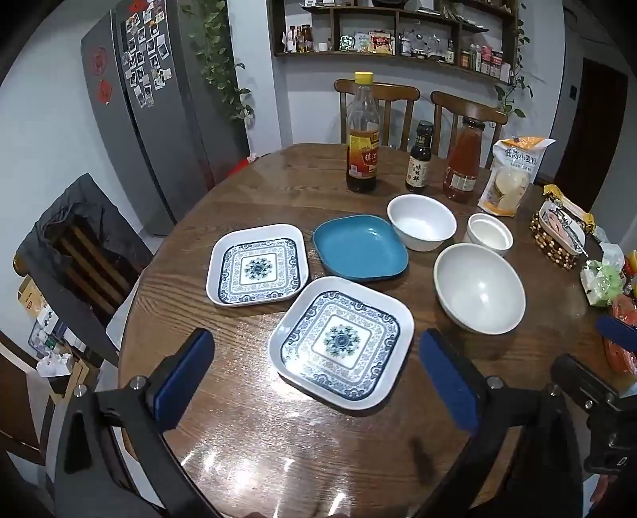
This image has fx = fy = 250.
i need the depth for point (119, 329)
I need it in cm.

Point (119, 329) sits about 63 cm away.

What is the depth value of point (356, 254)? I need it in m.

I'd say 0.37 m.

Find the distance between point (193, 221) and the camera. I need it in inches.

18 in.

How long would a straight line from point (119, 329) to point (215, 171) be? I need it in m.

0.96 m

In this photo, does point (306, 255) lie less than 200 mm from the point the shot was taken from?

no

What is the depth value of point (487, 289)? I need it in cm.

About 30 cm from the camera.

